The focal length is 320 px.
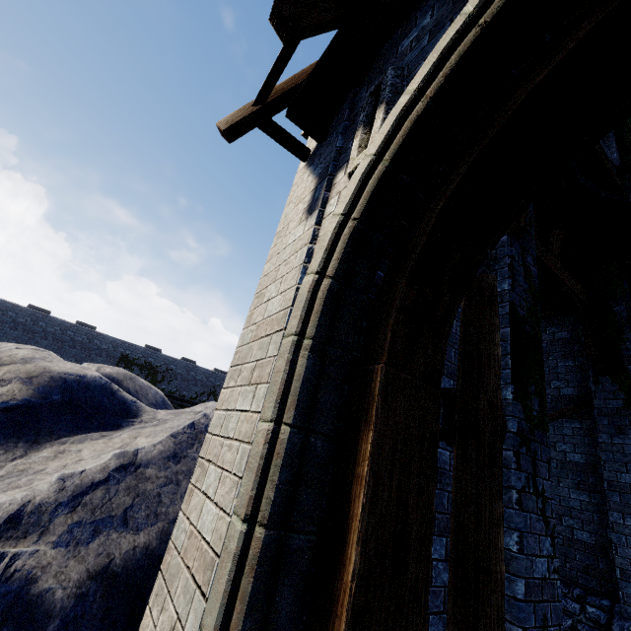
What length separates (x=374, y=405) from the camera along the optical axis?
4.32 ft

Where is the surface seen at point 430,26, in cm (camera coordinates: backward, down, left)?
(-238, -218, -86)

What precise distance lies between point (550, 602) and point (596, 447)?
5592 mm

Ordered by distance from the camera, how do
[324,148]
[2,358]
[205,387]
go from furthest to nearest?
[205,387], [2,358], [324,148]

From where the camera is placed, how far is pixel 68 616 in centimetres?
199

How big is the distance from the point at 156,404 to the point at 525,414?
5.60 m

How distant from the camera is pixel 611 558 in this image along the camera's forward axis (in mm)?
6234

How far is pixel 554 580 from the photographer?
3262 mm

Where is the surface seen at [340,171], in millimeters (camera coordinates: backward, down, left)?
(-2689, -1231, -214)

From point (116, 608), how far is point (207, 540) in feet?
3.77

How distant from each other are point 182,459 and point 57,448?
117 cm

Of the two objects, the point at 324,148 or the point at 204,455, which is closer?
the point at 204,455

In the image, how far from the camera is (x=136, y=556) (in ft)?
8.20

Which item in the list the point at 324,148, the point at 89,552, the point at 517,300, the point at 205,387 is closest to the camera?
the point at 89,552

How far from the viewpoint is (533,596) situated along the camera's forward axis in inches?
118

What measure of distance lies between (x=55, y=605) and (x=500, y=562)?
2609mm

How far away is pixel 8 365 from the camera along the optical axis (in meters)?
3.46

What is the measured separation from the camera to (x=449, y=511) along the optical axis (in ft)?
9.95

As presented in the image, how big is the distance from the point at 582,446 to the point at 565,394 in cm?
122

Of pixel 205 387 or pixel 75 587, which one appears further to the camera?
pixel 205 387

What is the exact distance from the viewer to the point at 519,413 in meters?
3.61

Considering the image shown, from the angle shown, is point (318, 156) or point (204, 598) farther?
point (318, 156)

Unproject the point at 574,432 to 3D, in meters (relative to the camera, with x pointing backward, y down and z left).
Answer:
(-7.50, 2.78, -6.15)
